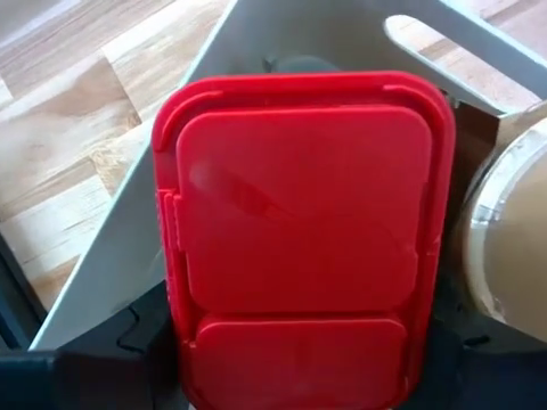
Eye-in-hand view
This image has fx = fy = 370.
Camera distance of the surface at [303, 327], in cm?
About 6.7 cm from the camera.

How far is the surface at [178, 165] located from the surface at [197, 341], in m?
Around 0.033 m.

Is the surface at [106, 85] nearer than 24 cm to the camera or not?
Yes

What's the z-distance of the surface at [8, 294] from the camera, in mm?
The depth is 182 mm.

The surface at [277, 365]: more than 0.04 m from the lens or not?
Yes

